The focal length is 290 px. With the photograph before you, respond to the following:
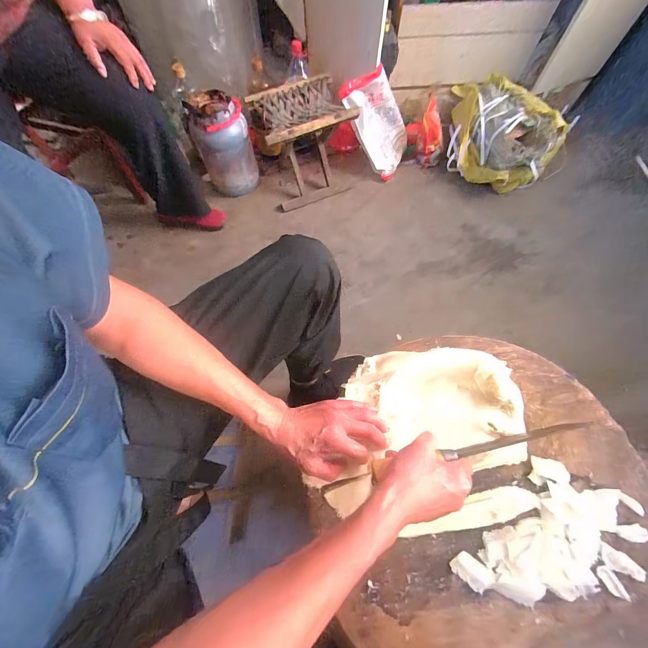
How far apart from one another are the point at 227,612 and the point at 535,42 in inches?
61.59

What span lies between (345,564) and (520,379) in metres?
0.369

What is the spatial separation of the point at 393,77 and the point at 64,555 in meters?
1.367

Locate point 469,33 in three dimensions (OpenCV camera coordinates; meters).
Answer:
(0.455, -0.908, 0.904)

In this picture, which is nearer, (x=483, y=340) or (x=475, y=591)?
(x=475, y=591)

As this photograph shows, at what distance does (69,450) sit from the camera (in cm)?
19.9

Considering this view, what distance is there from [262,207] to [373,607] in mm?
1040

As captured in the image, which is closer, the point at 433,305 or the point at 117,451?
the point at 117,451

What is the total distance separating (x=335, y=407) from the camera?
1.325 ft

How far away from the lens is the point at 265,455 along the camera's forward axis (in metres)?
0.692

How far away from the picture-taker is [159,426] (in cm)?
35.7

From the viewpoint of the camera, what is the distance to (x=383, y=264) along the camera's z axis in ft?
3.051

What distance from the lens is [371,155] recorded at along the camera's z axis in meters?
0.997

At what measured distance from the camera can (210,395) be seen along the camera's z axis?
1.160ft

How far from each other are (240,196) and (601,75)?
1362 mm

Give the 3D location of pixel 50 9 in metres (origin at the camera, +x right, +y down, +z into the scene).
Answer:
(-0.500, -0.574, 0.527)

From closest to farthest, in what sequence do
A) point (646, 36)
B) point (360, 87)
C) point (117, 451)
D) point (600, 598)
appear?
point (117, 451) < point (600, 598) < point (360, 87) < point (646, 36)

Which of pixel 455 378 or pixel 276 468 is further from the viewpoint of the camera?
pixel 276 468

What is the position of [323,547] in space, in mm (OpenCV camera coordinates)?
(0, 197, 255)

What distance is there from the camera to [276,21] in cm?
90.6

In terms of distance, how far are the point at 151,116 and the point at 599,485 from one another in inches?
42.47

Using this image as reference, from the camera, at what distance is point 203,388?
348 mm

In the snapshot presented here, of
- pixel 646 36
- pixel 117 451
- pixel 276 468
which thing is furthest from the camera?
pixel 646 36
